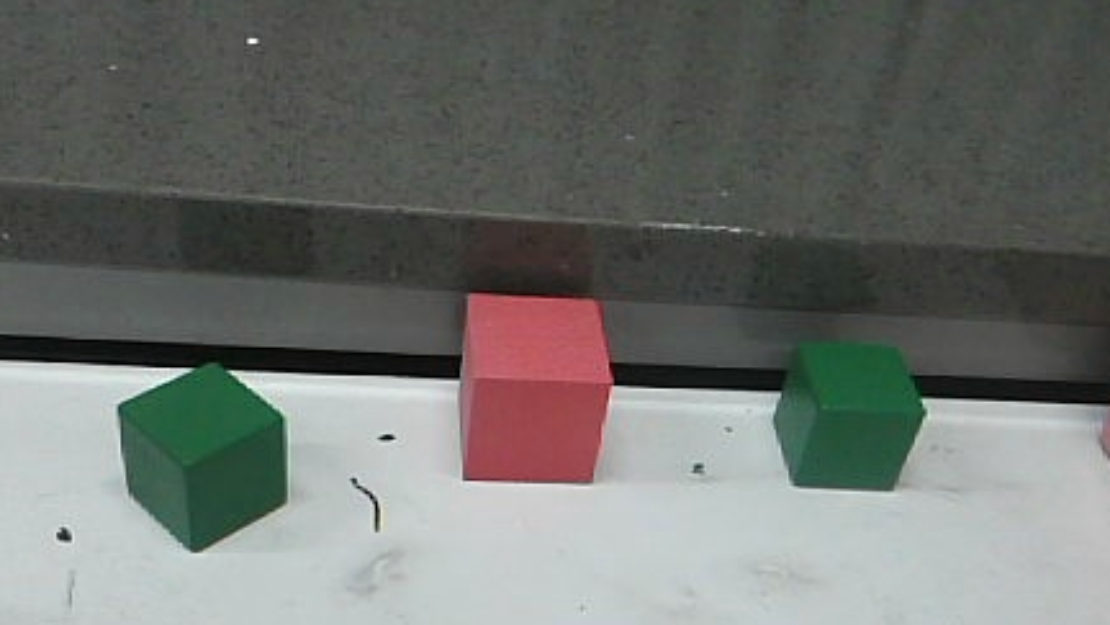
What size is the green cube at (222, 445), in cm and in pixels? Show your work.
Physical span ≈ 7.1 cm
Edges: (133, 490), (282, 416)
Apparent span = √((282 − 133)² + (490 − 416)²) = 166 px
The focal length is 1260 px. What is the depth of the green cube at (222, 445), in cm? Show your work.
Distance from the camera = focal length × physical span / apparent span = 1260 × 7.1 / 166 = 53.9 cm
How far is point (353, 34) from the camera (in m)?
0.669
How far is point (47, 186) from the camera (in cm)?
53.5
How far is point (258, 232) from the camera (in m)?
0.555
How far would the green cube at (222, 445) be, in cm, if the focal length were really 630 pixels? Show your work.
Distance from the camera = focal length × physical span / apparent span = 630 × 7.1 / 166 = 26.9 cm
